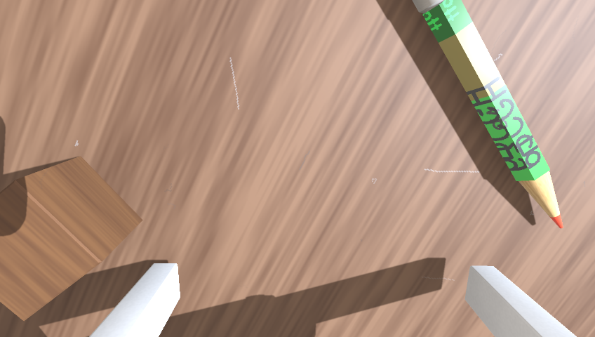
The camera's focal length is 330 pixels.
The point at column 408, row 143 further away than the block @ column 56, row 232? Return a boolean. True
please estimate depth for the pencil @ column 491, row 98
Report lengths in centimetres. 9.2 cm
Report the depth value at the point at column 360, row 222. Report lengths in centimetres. 10.9 cm
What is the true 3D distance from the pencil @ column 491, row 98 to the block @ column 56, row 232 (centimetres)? 11.7 cm
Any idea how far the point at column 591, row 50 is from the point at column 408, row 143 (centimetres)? 6.2 cm
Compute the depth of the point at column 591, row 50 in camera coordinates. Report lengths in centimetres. 10.0 cm
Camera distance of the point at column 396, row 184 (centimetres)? 10.7 cm
